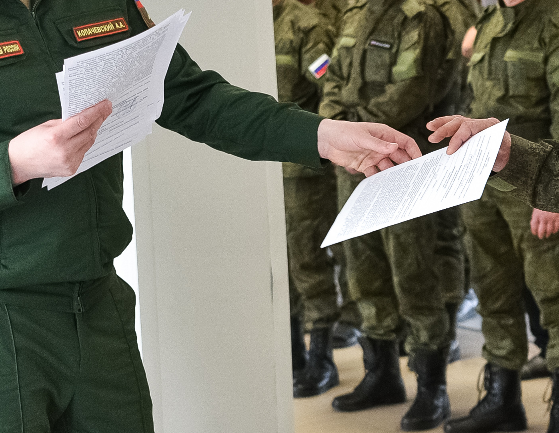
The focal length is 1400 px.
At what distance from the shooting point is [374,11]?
5237mm

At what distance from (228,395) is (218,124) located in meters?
1.01

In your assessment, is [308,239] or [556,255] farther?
[308,239]

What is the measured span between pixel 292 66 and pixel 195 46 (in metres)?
2.68

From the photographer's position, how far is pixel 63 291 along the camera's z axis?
90.8 inches

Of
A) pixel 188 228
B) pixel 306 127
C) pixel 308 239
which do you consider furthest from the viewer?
pixel 308 239

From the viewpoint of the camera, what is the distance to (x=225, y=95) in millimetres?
2611

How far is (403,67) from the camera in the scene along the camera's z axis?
16.6ft

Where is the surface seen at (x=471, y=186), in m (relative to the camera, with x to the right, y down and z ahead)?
(0.29, -0.04, 2.08)

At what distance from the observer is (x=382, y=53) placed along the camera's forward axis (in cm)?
516

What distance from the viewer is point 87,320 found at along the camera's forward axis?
236 cm

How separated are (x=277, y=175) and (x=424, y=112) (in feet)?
5.94

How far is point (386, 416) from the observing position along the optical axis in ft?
17.2

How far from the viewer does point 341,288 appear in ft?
21.3

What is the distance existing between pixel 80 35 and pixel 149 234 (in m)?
0.99

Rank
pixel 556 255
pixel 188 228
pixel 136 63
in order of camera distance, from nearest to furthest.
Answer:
pixel 136 63 → pixel 188 228 → pixel 556 255

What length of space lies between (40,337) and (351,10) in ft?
11.1

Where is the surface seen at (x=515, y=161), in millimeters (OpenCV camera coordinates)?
(394, -91, 2319)

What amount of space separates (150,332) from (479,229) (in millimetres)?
1815

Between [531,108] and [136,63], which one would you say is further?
[531,108]

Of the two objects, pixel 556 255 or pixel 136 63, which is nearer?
pixel 136 63

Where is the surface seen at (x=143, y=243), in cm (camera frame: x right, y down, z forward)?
(-31, 6, 325)

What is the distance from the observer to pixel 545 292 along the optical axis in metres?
4.61
